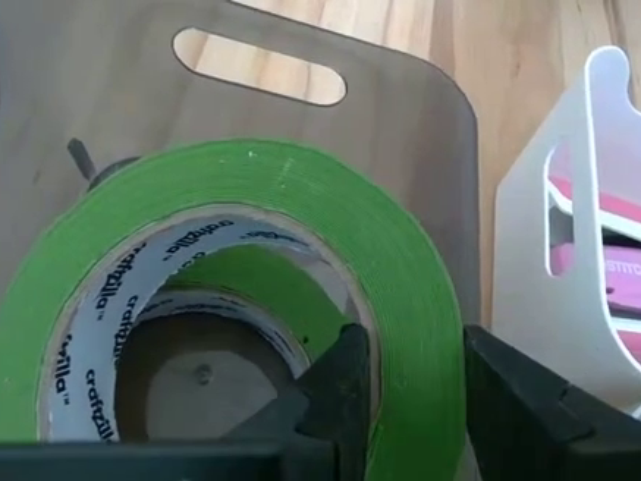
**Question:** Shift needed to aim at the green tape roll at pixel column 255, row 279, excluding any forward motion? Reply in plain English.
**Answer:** Translate 47 mm left and 2 mm up.

